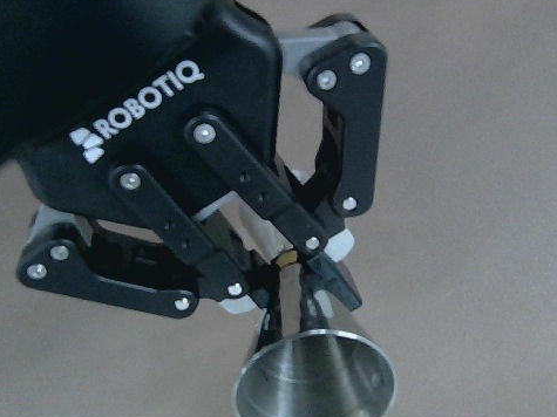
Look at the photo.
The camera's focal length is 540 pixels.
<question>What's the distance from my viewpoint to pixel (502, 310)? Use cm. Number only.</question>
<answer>31.5</answer>
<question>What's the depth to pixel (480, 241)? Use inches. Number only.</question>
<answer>12.5</answer>
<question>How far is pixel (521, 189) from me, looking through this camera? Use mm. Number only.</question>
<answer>318</answer>
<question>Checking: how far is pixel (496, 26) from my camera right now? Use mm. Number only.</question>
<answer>324</answer>
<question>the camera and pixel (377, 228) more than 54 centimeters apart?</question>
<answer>no</answer>
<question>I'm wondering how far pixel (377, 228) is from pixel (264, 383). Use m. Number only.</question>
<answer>0.186</answer>
